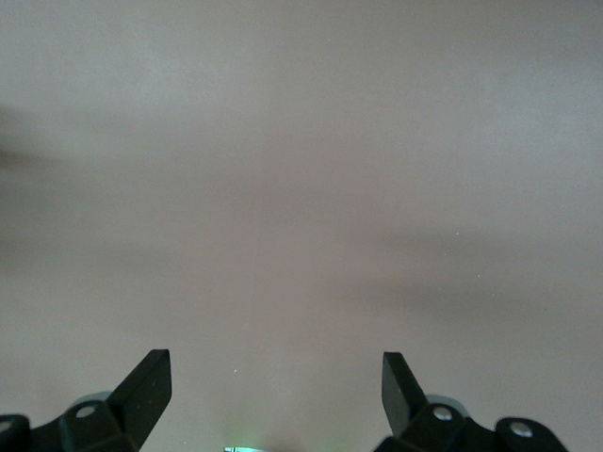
Q1. Estimate depth: point (336, 318). No need to be exact. Tell me briefly.
A1. The camera sees point (336, 318) at a depth of 59 centimetres.

Q2. Work out how far point (270, 309) is from the camera's viewpoint. No need to be exact. Tell me briefly.
A2. From the viewpoint of this photo, point (270, 309) is 59 centimetres away.

Q3. Compared to point (361, 138), how much farther from the lens is point (563, 404)? No need to be exact. Tell me briefly.
A3. The depth of point (563, 404) exceeds that of point (361, 138) by 10 centimetres.

Q4. Please tell me the depth of point (320, 199) as seen from the camera. No need to be exact. Tell me briefly.
A4. The z-distance from the camera to point (320, 199) is 55 centimetres.

Q5. how far is it point (497, 379) to point (320, 199)
No need to be exact. Tell me briefly.
A5. Measured in 3D, the distance from point (497, 379) to point (320, 199) is 43 centimetres.

